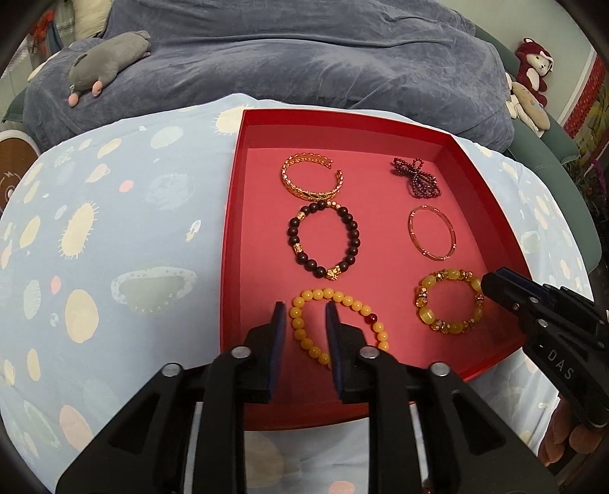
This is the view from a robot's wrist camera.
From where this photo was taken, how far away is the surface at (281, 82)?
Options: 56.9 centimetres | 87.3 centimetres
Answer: 56.9 centimetres
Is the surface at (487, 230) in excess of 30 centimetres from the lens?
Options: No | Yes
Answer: No
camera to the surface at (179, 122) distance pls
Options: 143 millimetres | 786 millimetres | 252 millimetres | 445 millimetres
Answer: 252 millimetres
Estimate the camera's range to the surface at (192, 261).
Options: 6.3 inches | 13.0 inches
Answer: 6.3 inches
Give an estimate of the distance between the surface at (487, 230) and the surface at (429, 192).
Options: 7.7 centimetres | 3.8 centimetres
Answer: 7.7 centimetres
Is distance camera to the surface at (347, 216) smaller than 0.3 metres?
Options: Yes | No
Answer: Yes
